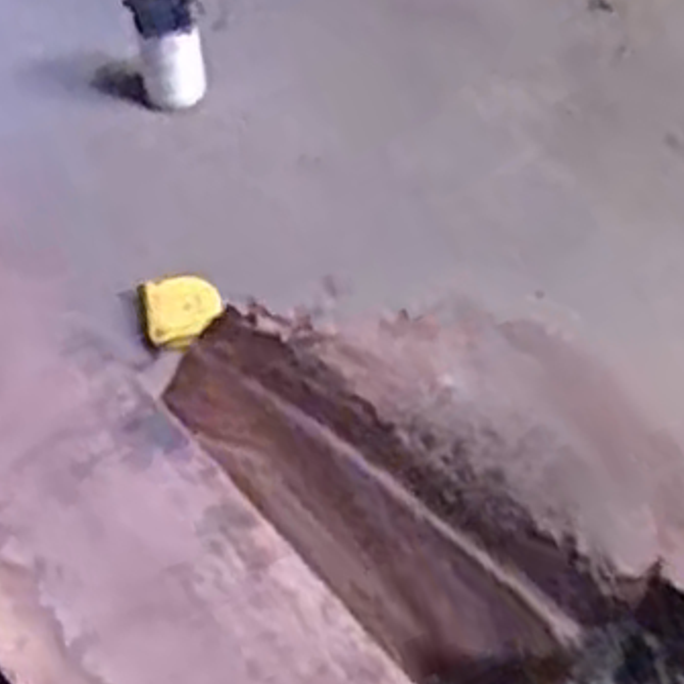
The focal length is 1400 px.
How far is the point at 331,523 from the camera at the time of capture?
1.808 ft

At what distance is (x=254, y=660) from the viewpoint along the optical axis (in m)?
0.507

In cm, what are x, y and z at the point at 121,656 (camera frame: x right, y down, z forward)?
(-8.1, 11.4, 51.9)

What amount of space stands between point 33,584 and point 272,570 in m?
0.093

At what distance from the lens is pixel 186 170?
1344mm

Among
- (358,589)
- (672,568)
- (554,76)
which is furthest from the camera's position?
(554,76)

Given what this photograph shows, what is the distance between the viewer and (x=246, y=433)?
1.876 feet

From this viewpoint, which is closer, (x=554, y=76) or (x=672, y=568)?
(x=672, y=568)

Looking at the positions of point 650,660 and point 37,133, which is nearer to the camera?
point 650,660

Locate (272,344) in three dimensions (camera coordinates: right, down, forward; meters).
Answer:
(-0.028, 0.001, 0.557)

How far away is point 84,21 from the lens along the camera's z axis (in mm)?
1264

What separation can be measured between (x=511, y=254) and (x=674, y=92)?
0.205 meters

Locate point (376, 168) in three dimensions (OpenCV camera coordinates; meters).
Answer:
(0.033, -0.166, 1.334)

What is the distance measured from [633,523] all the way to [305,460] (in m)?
0.130

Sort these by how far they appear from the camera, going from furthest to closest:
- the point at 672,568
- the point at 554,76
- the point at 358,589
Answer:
the point at 554,76 > the point at 358,589 > the point at 672,568

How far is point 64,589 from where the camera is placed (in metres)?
0.534

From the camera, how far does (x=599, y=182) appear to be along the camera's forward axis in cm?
129.1

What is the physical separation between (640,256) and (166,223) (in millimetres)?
451

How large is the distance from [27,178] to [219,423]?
0.808 metres

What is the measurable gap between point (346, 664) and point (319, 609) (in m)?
0.022

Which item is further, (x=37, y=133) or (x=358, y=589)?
(x=37, y=133)

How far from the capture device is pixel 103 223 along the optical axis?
1373mm

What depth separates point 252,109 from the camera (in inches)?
52.43
